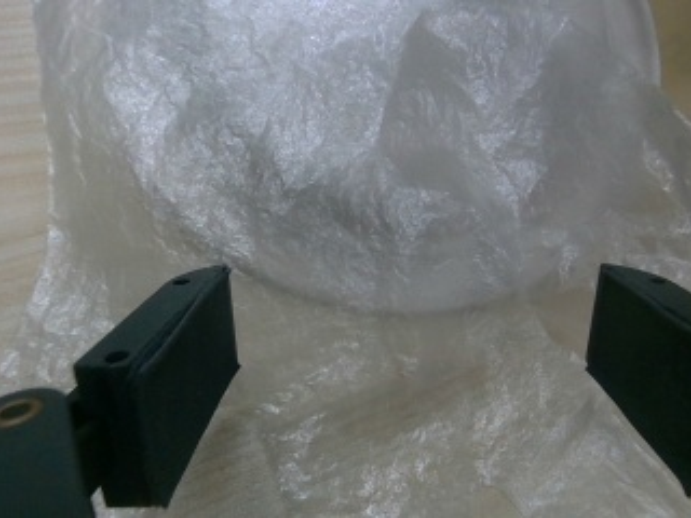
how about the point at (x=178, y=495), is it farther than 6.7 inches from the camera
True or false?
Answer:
False.
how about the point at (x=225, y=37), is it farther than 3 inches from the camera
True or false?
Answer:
True.
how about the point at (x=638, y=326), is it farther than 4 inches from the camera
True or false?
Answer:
False.
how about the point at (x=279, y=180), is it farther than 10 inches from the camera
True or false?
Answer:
False.
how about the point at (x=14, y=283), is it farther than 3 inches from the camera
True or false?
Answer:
True.
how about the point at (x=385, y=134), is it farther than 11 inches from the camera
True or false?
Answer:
False.
